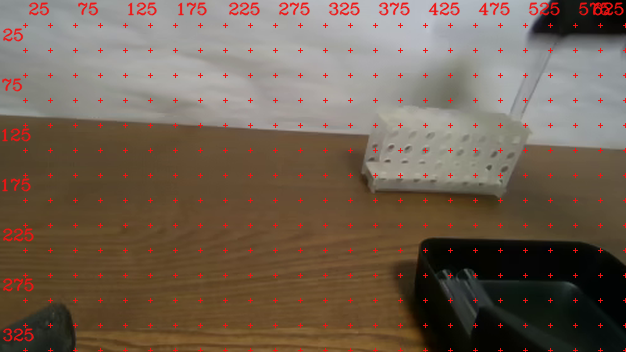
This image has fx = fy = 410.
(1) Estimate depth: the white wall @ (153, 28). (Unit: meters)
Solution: 0.544 metres
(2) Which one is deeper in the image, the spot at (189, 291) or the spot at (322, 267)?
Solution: the spot at (322, 267)
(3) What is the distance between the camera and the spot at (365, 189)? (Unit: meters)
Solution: 0.517 metres
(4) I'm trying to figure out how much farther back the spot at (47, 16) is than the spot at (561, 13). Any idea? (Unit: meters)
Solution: 0.136 metres
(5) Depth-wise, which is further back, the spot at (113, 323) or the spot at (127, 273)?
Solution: the spot at (127, 273)
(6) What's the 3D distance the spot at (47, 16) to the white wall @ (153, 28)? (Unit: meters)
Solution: 0.143 metres
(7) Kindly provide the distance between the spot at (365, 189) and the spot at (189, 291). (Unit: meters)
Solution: 0.265 metres
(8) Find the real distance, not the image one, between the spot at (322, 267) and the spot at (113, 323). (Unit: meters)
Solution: 0.182 metres
